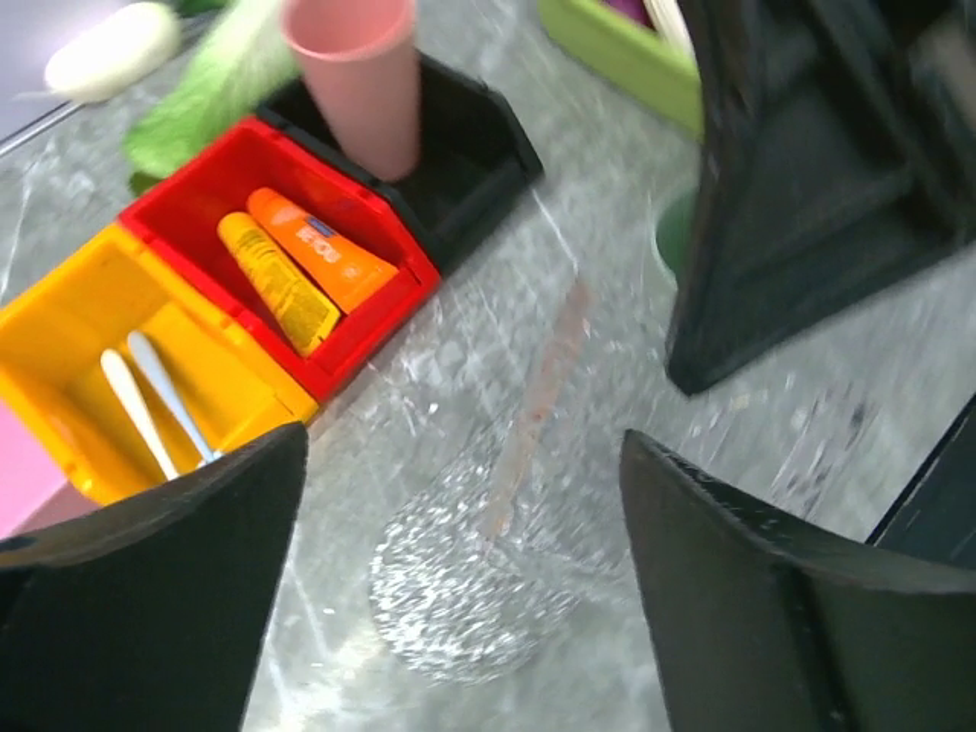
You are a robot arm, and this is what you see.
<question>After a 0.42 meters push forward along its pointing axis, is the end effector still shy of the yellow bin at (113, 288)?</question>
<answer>No</answer>
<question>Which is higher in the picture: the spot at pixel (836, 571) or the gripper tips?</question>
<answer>In the picture, the gripper tips appear higher than the spot at pixel (836, 571).</answer>
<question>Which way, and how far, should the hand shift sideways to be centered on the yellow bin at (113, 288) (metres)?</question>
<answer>It's 0.25 meters to the left.</answer>
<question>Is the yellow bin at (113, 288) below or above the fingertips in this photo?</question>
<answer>The yellow bin at (113, 288) appears above the fingertips in the photo.</answer>
